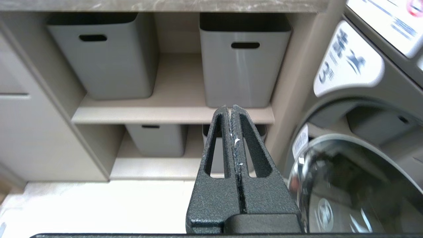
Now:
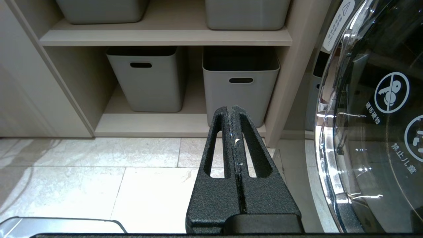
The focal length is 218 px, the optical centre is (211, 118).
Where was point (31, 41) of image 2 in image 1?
[65, 122]
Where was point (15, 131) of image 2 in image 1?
[42, 176]
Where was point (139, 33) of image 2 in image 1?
[151, 111]
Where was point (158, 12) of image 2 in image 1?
[165, 84]
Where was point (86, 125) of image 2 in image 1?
[102, 171]
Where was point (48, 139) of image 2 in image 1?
[69, 183]
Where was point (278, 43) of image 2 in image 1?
[263, 120]
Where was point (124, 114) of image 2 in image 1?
[134, 158]
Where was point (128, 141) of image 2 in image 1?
[138, 184]
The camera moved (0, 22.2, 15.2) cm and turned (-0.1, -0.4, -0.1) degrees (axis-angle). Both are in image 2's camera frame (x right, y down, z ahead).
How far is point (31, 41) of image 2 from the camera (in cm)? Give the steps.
Match in image 1: (65, 122)
Lens distortion: small
Without the rotation = (65, 122) rotated by (0.1, 0.4, 0.1) degrees = (67, 121)
Disparity in y = 121 - 41 = 80 px
Pixels from centre = 121 - 118 = 3 px
Depth = (focal length × move down - pixels from centre × move ahead) / disparity = (218 × 22.2 - 3 × 15.2) / 80 = (4839.6 - 45.6) / 80 = 4794 / 80 = 59.9 cm
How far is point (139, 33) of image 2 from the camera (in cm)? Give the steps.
Match in image 1: (151, 111)
Lens distortion: small
Without the rotation = (151, 111) rotated by (0.1, 0.4, 0.1) degrees = (153, 111)
Disparity in y = 111 - 33 = 78 px
Pixels from centre = 111 - 118 = -7 px
Depth = (focal length × move down - pixels from centre × move ahead) / disparity = (218 × 22.2 - (-7) × 15.2) / 78 = (4839.6 - (-106.4)) / 78 = 4946 / 78 = 63.4 cm
